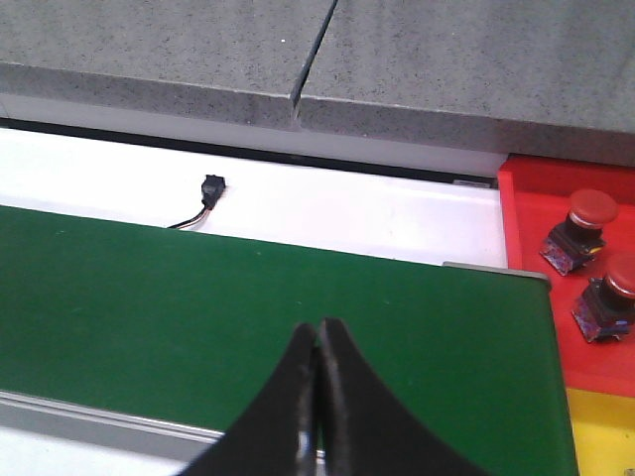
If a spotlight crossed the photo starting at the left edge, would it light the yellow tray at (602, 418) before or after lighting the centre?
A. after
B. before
A
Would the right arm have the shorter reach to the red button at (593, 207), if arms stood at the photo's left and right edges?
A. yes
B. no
A
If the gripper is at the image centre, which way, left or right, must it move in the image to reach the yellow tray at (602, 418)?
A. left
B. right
B
